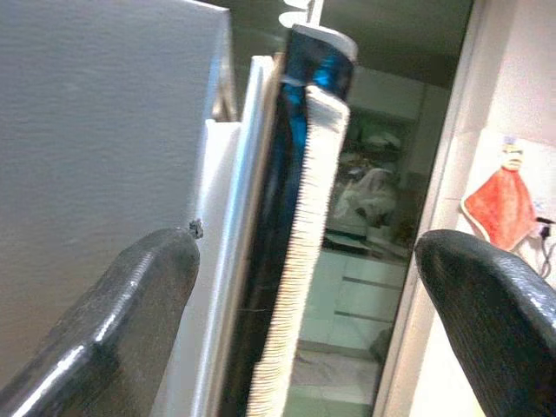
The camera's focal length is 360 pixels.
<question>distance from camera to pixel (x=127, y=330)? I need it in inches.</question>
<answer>2.4 inches</answer>
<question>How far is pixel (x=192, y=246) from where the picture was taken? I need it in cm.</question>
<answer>10.1 centimetres</answer>
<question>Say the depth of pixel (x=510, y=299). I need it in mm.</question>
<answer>66 millimetres</answer>
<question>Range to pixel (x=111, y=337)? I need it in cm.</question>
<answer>5.8 centimetres</answer>
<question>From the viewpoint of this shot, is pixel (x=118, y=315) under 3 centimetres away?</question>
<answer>Nope</answer>
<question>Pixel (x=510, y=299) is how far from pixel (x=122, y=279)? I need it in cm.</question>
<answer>7.2 centimetres</answer>
